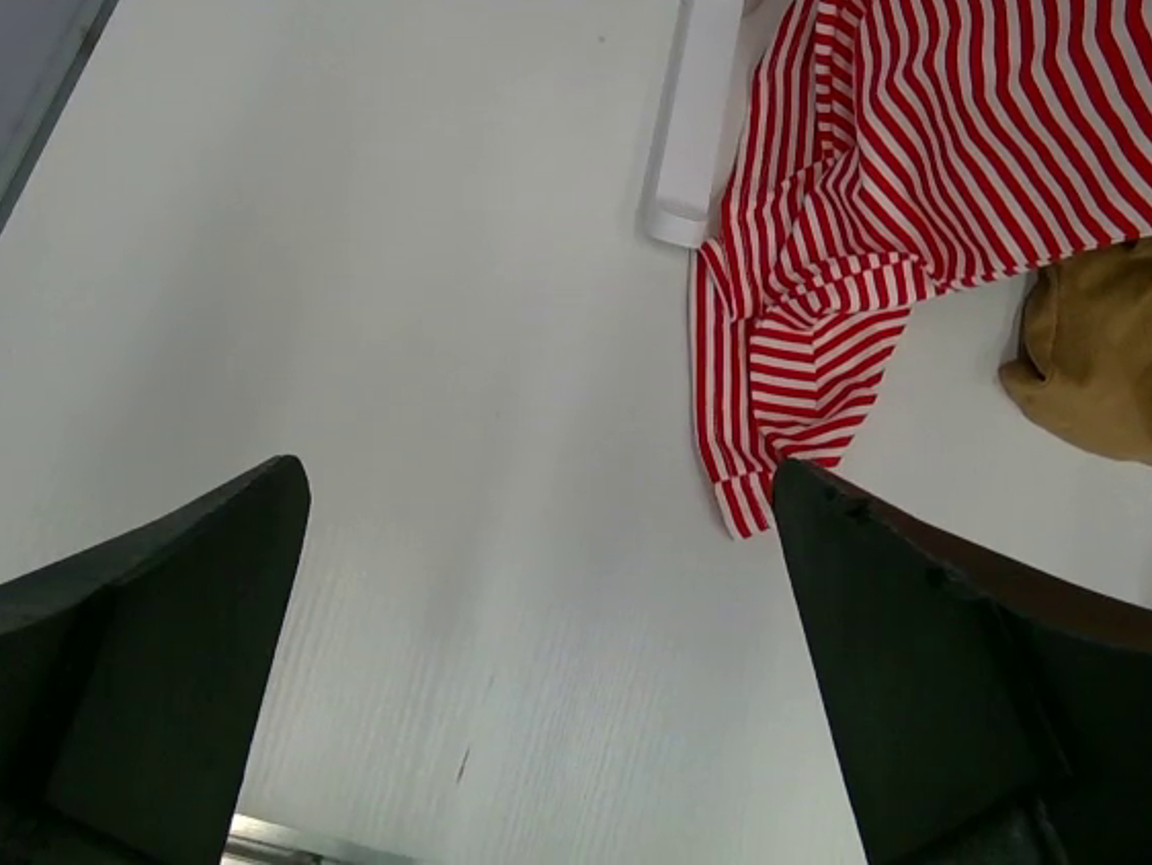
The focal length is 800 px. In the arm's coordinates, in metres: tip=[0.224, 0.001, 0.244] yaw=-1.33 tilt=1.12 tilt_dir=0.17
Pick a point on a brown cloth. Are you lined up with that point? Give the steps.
Brown cloth: at (1112, 372)
Going straight down, the gripper lands at: (474, 545)
Error right in the picture ≈ 0.332 m
Error up in the picture ≈ 0.095 m
Picture right, in the arm's axes = (cos(yaw), sin(yaw)) = (cos(-1.33), sin(-1.33)) = (0.238, -0.971)
Picture up, in the arm's axes = (-sin(yaw), cos(yaw)) = (0.971, 0.238)
Move = error right × picture right + error up × picture up = 0.332 × (0.238, -0.971) + 0.095 × (0.971, 0.238) = (0.171, -0.300) m
Target = tip + move = (0.224, 0.001) + (0.171, -0.300) = (0.395, -0.299) m
Length of the move = √(0.171² + (-0.300)²) = 0.345 m
Lined up (within 0.02 m)? 0.345 ≥ 0.02, so no
